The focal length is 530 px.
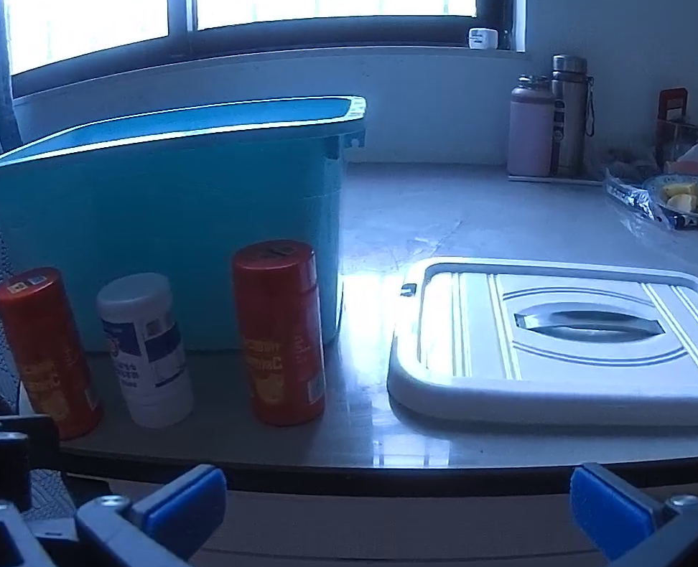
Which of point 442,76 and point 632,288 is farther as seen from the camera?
point 442,76

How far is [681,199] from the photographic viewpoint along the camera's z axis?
29.94 inches

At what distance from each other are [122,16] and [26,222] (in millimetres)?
1049

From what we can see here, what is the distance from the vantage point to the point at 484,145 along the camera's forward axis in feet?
3.424

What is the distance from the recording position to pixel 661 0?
855mm

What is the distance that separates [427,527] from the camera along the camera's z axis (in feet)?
1.014

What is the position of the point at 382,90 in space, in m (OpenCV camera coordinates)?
(0.060, -0.390, 1.030)

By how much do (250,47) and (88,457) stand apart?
1.060 m

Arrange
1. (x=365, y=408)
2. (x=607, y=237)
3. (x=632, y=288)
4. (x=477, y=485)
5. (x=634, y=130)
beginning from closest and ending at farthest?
1. (x=477, y=485)
2. (x=365, y=408)
3. (x=632, y=288)
4. (x=607, y=237)
5. (x=634, y=130)

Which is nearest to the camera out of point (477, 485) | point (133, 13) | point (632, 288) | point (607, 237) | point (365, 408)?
point (477, 485)

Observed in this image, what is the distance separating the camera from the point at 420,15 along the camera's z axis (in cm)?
109.2

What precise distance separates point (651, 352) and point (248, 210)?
0.320 metres

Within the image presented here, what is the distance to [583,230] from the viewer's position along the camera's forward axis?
0.678 metres

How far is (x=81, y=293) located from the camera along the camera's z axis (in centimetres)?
39.0

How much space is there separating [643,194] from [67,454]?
0.818 metres

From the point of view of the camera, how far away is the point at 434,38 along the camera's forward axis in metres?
1.109

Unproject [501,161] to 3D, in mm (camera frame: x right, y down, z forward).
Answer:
(307, -255, 1051)

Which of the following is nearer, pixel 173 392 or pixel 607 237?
pixel 173 392

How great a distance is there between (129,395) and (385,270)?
30.6 centimetres

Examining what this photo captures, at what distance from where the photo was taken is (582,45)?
3.057 feet

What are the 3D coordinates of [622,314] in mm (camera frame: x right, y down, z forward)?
(239, 23, 427)

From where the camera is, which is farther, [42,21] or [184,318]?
[42,21]

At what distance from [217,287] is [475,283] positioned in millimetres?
241
